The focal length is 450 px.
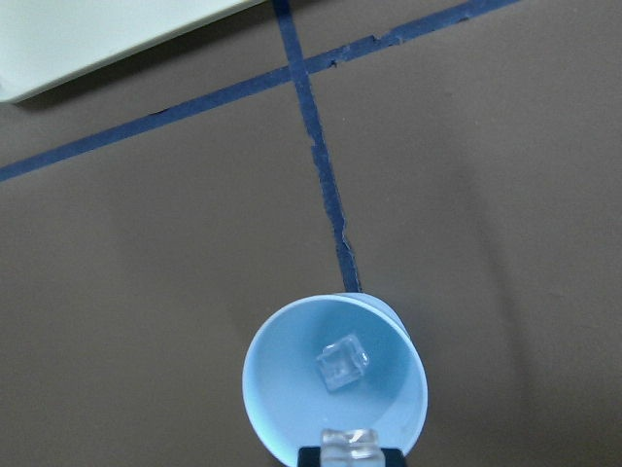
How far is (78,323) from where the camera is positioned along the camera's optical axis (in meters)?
0.307

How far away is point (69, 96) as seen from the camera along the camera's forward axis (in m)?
0.308

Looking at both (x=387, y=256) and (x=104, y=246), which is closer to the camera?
(x=387, y=256)

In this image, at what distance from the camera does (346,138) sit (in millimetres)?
266

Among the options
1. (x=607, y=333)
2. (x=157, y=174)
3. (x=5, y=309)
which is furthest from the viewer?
(x=5, y=309)

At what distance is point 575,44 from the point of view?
23.9cm

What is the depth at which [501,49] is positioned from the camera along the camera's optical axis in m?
0.248

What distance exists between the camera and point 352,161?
26.6cm

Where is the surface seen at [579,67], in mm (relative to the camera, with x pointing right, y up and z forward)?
(143, 88, 239)

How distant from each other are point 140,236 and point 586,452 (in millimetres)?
290

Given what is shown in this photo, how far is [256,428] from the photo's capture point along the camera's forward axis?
193mm

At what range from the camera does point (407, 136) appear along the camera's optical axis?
25.9 cm

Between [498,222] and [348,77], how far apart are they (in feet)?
0.393

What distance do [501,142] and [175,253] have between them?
0.207 metres

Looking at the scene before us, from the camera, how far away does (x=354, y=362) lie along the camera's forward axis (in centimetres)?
25.4

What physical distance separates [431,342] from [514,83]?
15.1 centimetres

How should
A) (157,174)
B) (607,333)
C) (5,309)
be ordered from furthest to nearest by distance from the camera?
(5,309) → (157,174) → (607,333)

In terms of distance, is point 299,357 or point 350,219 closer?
point 299,357

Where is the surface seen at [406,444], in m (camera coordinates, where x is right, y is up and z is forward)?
(0.038, -0.085, 0.180)

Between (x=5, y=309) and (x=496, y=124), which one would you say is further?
(x=5, y=309)

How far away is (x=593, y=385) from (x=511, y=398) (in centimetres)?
4.2

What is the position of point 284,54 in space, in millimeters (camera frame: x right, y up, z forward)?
(-17, 108, 274)

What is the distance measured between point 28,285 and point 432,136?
0.290 m
